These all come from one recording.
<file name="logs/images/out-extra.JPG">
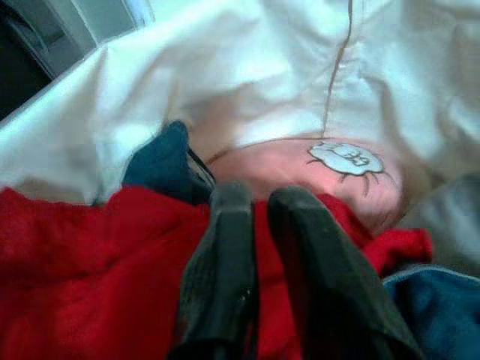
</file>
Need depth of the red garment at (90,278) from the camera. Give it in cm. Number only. 18.0
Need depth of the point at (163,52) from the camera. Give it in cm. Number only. 21.6
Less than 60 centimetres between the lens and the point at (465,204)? yes
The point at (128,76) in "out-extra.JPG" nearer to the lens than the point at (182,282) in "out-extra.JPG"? no
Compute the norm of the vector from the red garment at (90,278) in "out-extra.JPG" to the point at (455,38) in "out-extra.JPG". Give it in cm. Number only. 27.5
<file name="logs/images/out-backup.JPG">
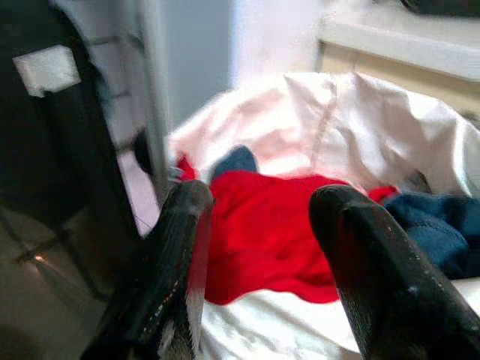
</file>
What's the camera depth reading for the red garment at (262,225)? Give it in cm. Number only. 31.0
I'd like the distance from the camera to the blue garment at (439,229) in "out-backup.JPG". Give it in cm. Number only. 27.7
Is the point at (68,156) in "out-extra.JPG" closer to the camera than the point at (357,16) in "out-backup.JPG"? yes
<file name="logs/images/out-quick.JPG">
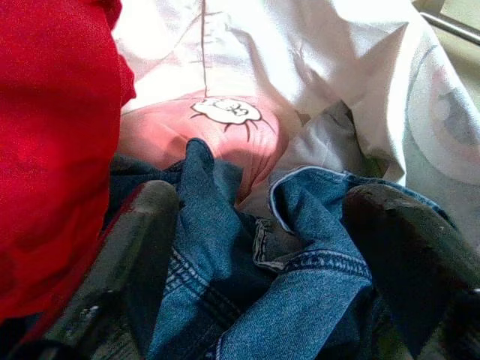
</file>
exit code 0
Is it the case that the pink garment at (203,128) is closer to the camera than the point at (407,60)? no
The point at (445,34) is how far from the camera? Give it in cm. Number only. 26.4
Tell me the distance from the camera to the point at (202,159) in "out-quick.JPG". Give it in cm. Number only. 23.0
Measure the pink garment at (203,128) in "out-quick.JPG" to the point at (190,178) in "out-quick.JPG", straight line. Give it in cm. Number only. 12.0
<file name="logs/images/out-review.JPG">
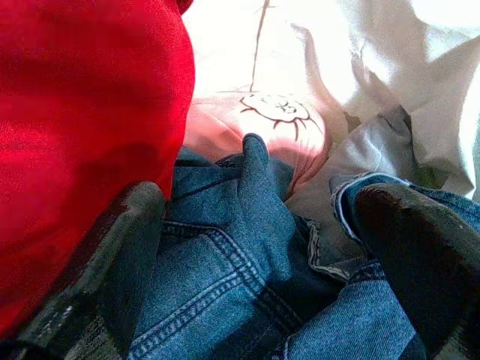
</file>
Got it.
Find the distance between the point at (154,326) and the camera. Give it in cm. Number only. 14.8
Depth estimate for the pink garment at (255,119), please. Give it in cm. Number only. 30.9
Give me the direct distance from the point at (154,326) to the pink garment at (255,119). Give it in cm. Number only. 21.6
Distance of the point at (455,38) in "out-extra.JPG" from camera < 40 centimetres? yes
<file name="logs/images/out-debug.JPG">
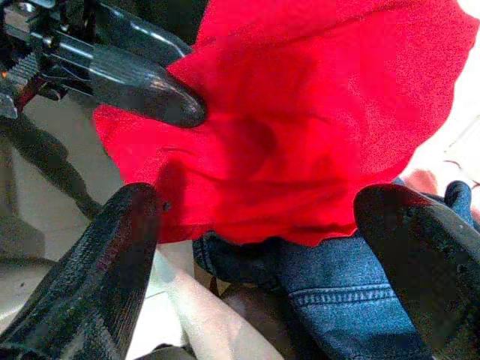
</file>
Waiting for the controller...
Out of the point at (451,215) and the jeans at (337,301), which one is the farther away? jeans at (337,301)
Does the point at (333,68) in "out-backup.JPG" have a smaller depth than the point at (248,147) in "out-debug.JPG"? no
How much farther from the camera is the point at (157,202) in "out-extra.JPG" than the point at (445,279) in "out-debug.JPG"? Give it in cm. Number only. 13.7
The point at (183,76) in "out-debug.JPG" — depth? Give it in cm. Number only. 14.0
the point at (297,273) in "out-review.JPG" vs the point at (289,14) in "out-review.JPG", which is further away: point at (289,14) in "out-review.JPG"
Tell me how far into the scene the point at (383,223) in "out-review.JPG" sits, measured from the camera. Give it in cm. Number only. 8.6
